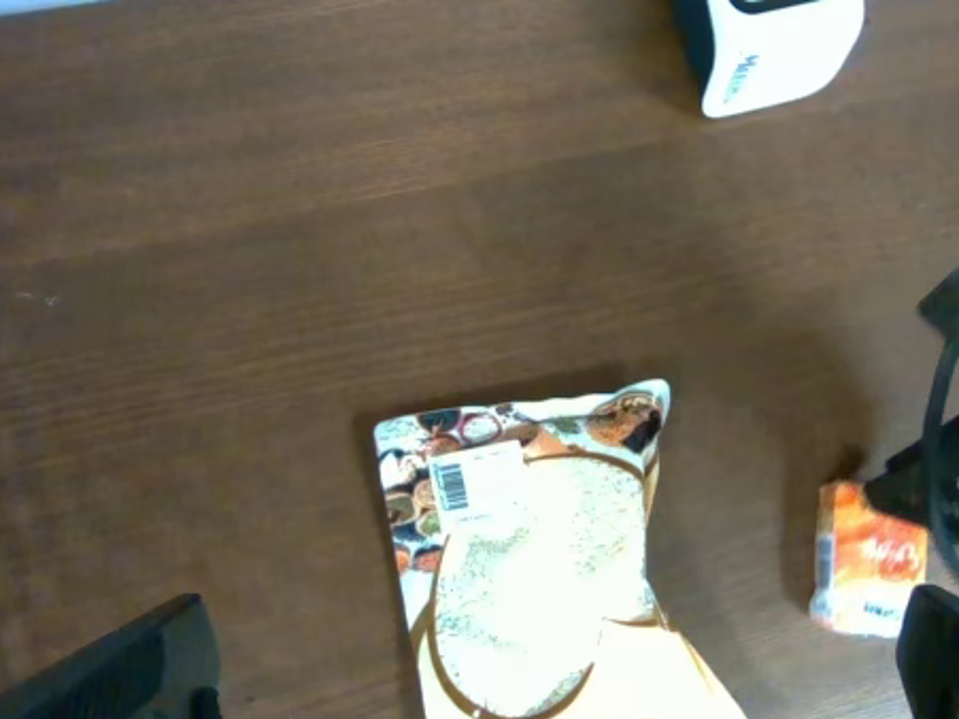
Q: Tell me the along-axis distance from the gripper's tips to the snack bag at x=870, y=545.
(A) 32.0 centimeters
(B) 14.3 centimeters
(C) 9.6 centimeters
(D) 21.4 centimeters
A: (D)
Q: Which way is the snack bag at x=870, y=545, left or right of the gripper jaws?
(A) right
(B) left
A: (A)
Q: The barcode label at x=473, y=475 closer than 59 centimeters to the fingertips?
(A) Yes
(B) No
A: (A)
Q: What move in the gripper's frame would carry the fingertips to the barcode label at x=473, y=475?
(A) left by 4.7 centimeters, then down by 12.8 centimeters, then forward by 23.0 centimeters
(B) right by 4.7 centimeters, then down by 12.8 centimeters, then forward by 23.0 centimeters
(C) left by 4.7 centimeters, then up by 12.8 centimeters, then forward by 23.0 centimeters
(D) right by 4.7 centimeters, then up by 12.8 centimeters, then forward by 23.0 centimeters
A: (A)
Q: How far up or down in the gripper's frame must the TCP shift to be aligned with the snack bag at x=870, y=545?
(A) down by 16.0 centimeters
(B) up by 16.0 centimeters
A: (A)
